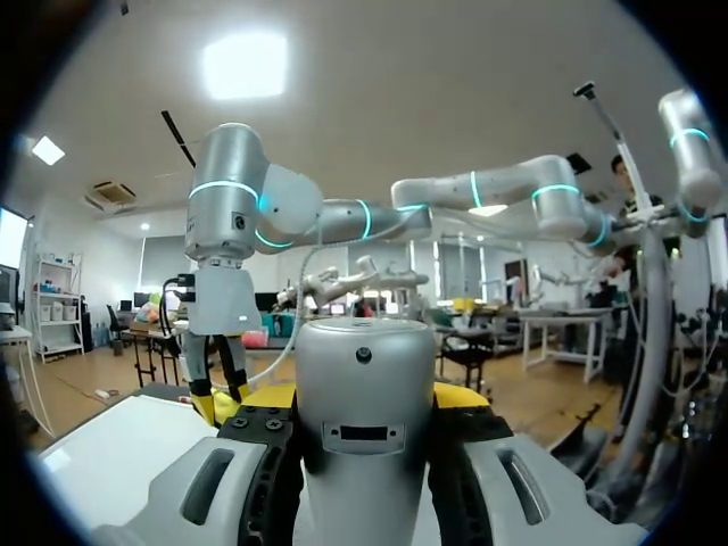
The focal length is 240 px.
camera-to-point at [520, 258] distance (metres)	4.95
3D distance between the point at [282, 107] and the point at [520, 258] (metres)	5.59
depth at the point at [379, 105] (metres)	1.70
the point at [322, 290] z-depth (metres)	1.54
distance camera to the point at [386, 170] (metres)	2.86
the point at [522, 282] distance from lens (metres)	4.87
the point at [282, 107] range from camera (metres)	1.61
